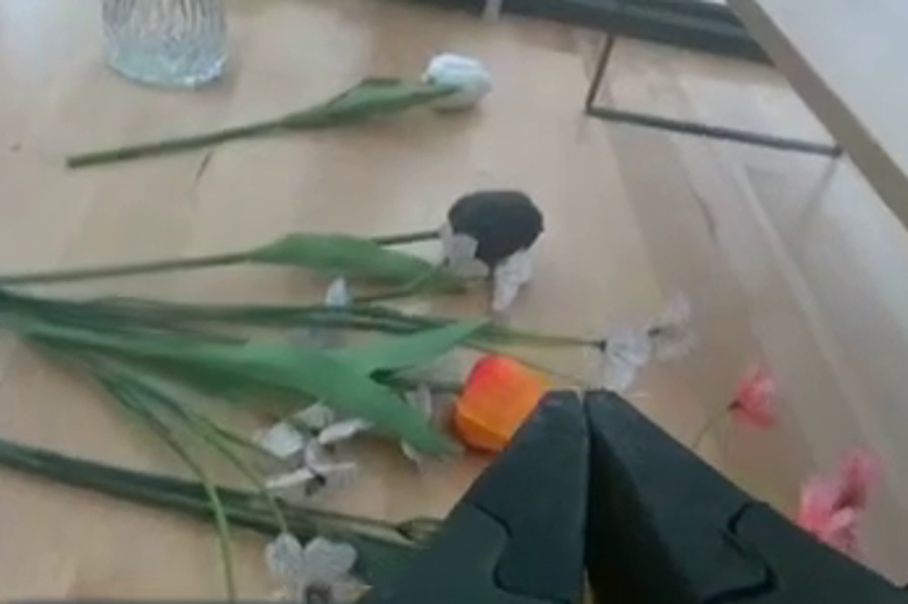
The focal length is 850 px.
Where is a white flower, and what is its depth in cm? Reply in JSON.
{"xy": [313, 565], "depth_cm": 25.9}
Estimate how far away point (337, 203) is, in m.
0.44
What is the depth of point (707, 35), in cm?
72.5
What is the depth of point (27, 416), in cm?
29.8
